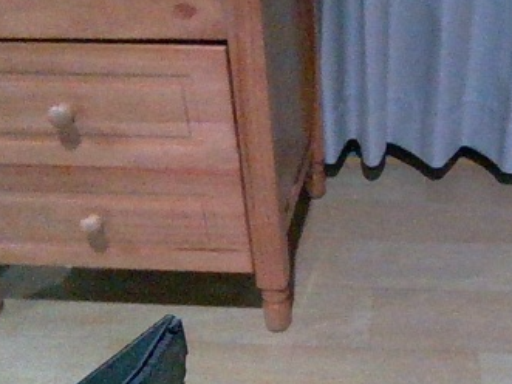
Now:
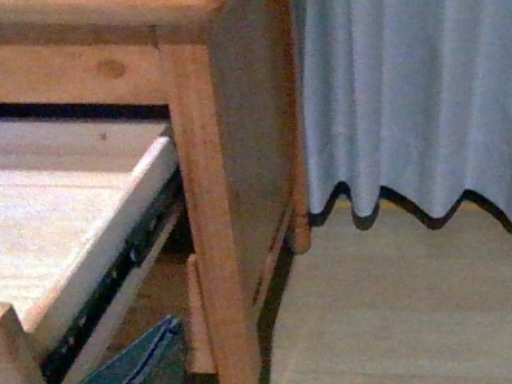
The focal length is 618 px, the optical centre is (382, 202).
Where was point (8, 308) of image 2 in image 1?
moved
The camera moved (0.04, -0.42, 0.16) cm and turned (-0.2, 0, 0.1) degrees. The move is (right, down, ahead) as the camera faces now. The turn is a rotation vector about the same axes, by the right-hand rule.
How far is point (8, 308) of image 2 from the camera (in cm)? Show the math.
In image 1: it moved, so can't triangulate
Depth by eye: about 27.7 cm
